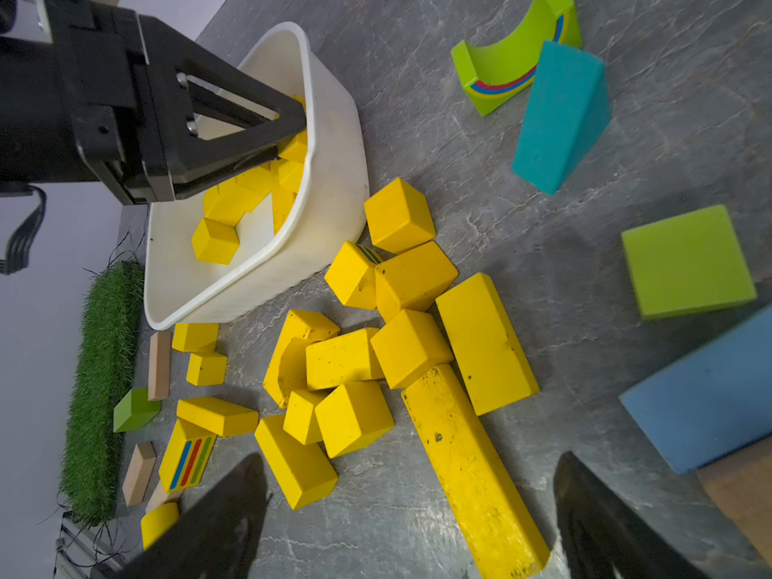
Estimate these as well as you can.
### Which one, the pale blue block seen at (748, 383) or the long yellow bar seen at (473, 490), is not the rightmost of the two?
the long yellow bar

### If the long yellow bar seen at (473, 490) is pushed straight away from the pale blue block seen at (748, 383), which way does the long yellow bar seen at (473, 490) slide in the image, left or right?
left

